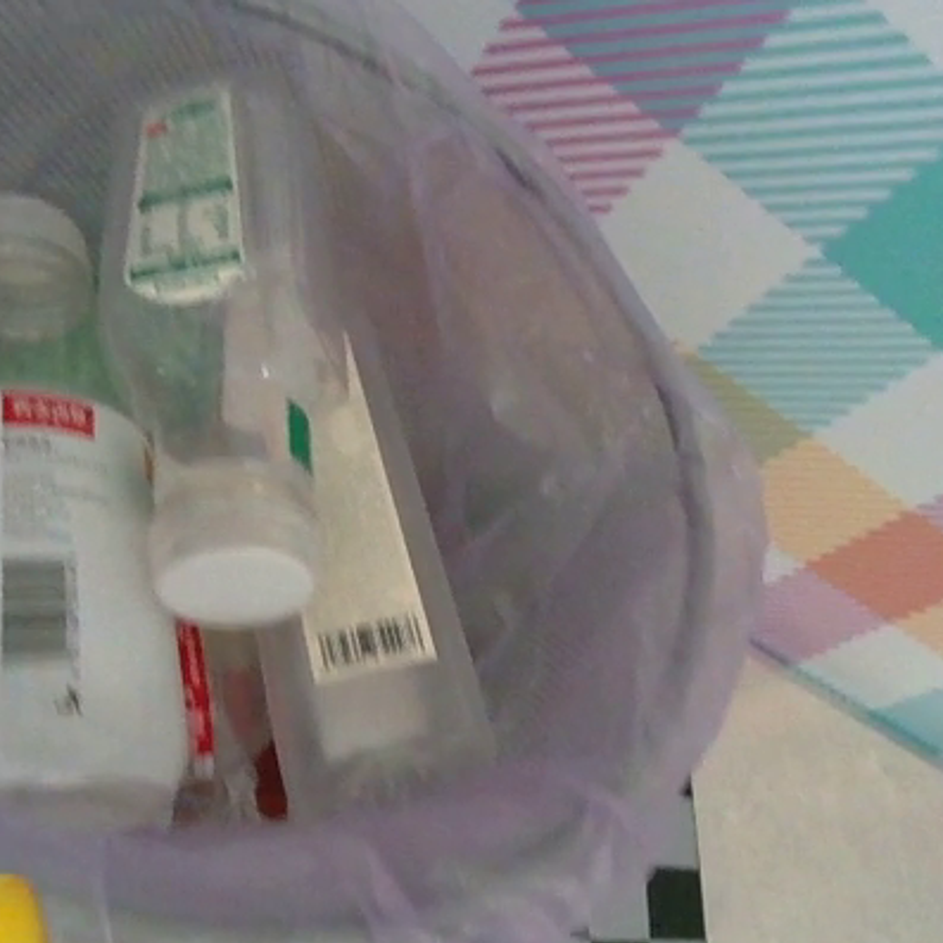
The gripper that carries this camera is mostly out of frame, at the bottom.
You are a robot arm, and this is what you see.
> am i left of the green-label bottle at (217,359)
no
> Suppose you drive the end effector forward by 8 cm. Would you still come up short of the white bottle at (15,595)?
yes
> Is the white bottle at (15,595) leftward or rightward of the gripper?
left
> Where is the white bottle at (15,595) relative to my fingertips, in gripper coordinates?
left: 10.9 cm / down: 2.3 cm / forward: 11.7 cm
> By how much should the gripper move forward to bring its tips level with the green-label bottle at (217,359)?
17.3 cm
